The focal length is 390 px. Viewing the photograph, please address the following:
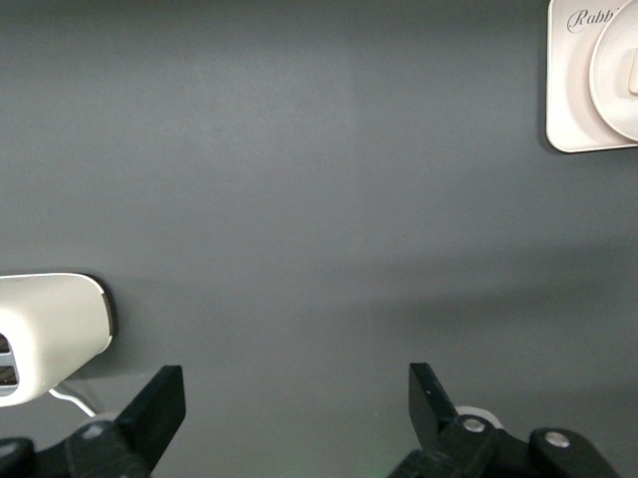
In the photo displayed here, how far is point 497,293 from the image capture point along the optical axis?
584 millimetres

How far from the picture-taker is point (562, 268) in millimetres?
574

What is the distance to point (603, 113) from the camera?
531 millimetres

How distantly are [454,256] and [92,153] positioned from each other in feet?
1.821

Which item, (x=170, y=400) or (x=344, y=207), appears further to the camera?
(x=344, y=207)

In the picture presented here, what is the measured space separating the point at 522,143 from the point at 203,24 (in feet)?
1.556

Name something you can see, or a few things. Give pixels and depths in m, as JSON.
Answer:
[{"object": "tray", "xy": [563, 100], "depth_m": 0.529}]

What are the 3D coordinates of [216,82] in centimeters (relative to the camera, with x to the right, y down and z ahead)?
(-14.8, -22.6, 53.9)

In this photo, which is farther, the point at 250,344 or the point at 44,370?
the point at 250,344

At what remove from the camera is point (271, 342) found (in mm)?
609

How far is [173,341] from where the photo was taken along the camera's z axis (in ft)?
2.012

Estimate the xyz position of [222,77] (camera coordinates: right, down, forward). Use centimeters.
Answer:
(-13.9, -23.2, 53.7)

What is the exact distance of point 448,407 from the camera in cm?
11.7

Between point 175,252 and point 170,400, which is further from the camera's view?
point 175,252

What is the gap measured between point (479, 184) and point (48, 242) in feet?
2.148

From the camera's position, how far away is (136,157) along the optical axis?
0.561 metres

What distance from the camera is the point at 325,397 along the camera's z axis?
2.047ft

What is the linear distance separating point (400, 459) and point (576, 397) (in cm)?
30.0
